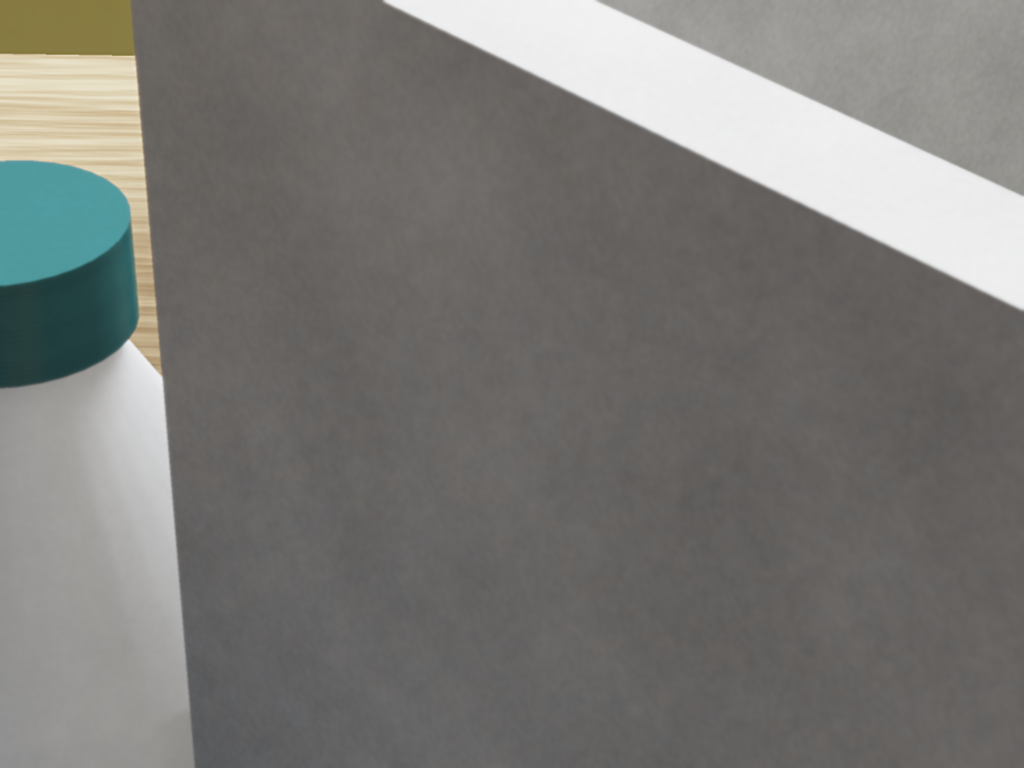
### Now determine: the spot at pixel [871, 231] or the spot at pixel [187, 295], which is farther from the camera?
spot at pixel [187, 295]

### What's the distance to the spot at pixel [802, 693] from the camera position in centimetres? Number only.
34.1

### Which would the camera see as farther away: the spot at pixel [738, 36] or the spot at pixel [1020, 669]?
spot at pixel [738, 36]

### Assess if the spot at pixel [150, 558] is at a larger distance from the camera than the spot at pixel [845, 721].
yes

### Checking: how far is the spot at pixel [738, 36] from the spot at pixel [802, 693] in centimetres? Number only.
10.9

